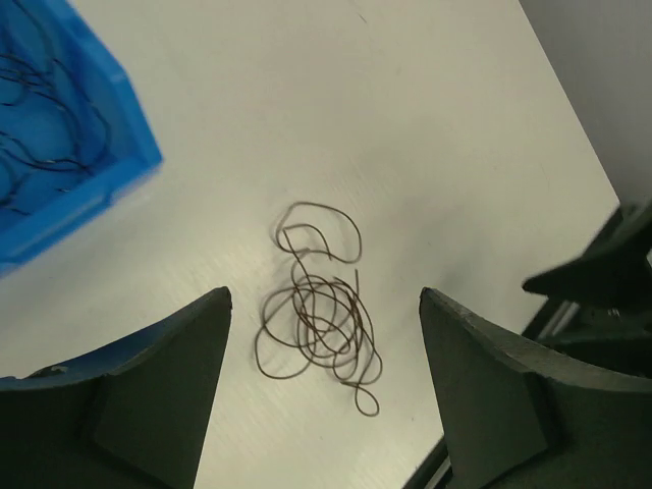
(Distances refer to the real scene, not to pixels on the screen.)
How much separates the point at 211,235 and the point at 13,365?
0.524ft

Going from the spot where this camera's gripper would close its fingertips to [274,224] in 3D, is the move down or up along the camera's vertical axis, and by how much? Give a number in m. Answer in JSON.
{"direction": "up", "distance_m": 0.041}

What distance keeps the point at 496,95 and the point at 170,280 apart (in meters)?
0.467

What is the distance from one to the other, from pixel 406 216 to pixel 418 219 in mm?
16

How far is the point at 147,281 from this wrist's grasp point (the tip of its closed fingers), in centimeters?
21.1

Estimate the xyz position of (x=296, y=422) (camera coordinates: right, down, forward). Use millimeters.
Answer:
(-28, 150, 348)

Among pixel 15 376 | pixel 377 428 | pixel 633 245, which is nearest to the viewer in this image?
pixel 15 376

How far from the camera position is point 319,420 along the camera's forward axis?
1.174 ft

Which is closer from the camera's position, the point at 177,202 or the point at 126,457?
the point at 126,457

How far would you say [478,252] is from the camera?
47.4 centimetres

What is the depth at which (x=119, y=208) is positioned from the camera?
12.00 inches

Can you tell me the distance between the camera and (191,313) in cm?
11.5

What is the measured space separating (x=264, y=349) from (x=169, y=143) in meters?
0.190

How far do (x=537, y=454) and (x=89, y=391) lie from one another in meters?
0.076

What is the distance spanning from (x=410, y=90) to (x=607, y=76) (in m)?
0.363

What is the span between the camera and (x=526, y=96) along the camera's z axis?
1.818 feet

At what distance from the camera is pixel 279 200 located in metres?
0.366

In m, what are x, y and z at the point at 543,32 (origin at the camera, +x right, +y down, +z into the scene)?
(0.330, -0.336, 0.607)

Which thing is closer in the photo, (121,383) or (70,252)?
(121,383)

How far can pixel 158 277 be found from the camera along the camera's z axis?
1.022ft

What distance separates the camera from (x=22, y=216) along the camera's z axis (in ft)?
0.895

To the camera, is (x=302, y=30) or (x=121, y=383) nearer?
(x=121, y=383)

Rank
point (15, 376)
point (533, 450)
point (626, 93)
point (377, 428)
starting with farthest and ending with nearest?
1. point (626, 93)
2. point (377, 428)
3. point (15, 376)
4. point (533, 450)

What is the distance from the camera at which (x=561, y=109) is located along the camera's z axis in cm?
59.1

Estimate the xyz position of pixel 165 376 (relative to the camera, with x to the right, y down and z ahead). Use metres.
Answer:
(-0.038, 0.029, 0.093)

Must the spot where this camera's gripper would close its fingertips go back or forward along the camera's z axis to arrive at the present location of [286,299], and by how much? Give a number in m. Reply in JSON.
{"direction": "forward", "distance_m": 0.208}

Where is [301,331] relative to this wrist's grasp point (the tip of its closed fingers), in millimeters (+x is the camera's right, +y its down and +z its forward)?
(-23, 55, 211)
